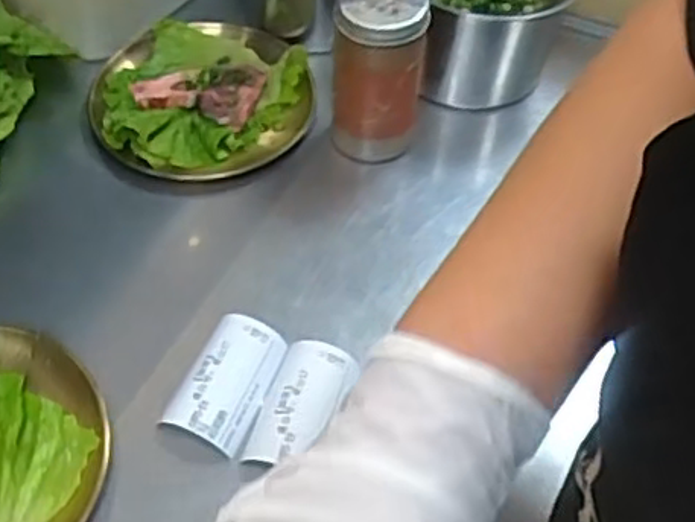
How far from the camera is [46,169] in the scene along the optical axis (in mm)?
635

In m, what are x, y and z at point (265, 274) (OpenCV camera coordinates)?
(-0.053, 0.009, 0.574)

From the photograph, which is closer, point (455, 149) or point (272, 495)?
point (272, 495)

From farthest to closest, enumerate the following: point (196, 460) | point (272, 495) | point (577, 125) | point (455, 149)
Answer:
point (455, 149), point (196, 460), point (577, 125), point (272, 495)

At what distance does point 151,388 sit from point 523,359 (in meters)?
0.289

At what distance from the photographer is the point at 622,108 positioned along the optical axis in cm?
33.9

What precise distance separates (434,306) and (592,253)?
0.056 metres

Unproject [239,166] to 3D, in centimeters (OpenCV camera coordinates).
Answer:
(-7.7, -6.8, 63.0)

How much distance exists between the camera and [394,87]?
578 millimetres

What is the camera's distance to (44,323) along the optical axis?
55.4 cm

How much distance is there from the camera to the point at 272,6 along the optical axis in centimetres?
73.0

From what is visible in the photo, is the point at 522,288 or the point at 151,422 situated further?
the point at 151,422

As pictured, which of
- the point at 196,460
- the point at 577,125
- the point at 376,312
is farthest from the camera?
the point at 376,312

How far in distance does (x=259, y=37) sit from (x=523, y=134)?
21.5 cm

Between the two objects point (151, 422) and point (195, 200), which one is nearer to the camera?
point (151, 422)

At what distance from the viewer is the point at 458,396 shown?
297 millimetres

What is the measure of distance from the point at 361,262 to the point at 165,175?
152 mm

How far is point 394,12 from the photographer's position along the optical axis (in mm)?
547

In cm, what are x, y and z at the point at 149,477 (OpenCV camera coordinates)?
(-10.8, 11.7, 48.5)

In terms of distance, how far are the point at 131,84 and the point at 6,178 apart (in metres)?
0.119

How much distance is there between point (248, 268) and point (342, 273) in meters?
0.061

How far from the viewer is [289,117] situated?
659 millimetres

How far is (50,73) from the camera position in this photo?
68.0 centimetres
